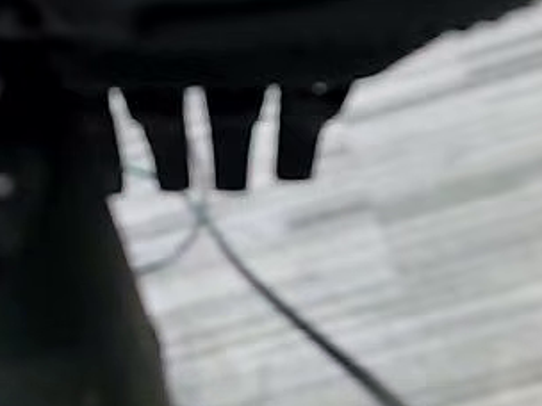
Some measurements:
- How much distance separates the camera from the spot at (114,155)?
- 9.6 cm
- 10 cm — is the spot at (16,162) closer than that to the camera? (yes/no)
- yes
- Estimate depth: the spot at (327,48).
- 6.5 cm
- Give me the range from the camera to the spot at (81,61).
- 6.7 cm
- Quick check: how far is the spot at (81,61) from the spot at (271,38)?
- 2.5 cm
